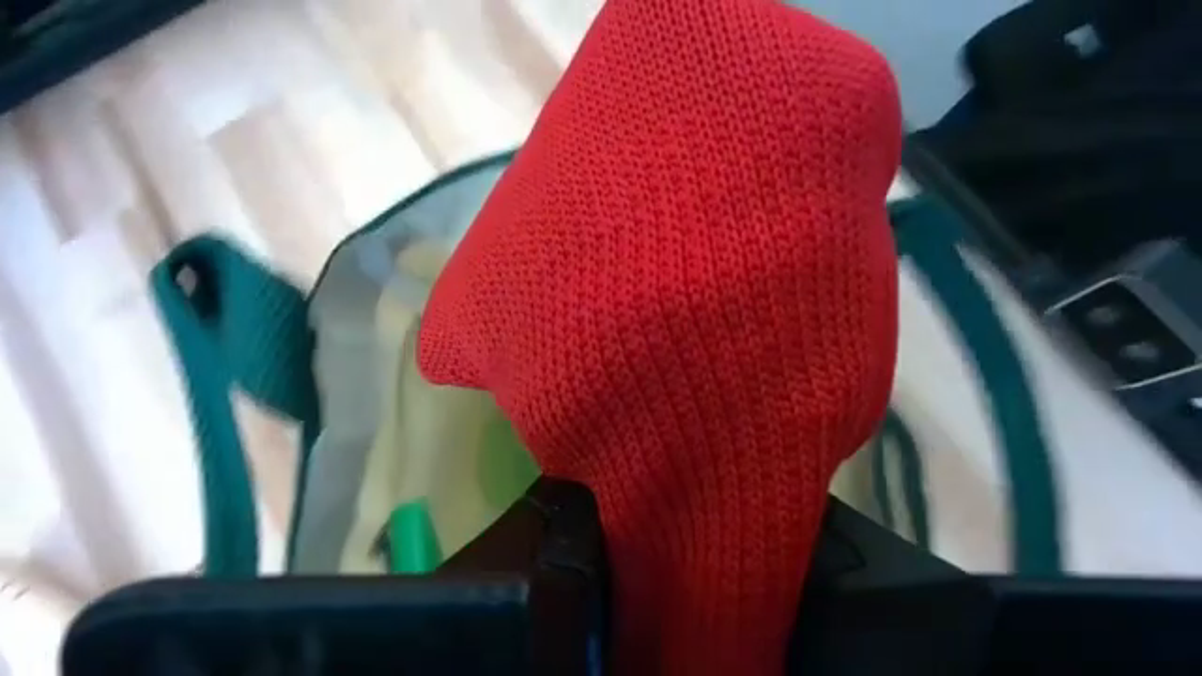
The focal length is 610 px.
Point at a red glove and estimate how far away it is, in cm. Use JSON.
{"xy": [677, 282], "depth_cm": 7.2}
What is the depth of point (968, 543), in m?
0.246
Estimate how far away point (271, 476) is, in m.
0.271
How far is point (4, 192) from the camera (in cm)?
32.0
